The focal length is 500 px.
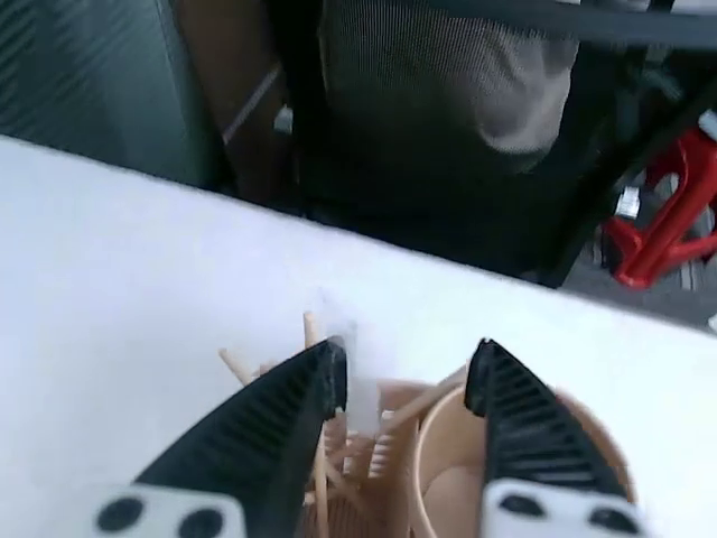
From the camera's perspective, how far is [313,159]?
665mm

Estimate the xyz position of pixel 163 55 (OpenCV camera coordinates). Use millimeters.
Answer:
(-363, -378, 897)

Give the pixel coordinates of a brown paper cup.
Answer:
(450,500)

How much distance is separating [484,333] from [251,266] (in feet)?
0.646

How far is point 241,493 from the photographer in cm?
8.1

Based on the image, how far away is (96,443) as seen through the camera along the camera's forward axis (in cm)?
33.8

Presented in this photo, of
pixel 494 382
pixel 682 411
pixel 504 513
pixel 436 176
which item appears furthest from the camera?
pixel 436 176

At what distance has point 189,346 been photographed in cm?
37.9

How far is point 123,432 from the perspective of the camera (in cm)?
34.3

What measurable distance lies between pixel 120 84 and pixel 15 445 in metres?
0.687

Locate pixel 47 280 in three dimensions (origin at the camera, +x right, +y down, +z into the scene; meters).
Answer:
(-0.255, 0.009, 0.403)

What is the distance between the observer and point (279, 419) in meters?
0.102

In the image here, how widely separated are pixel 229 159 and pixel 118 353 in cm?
80.7

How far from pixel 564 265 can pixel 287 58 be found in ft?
1.440

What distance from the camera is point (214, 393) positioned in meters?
0.361

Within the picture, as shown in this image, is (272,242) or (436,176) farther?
(436,176)

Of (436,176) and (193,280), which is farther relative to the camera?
(436,176)

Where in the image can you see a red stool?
[662, 213]

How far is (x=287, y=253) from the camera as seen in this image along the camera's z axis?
16.86 inches
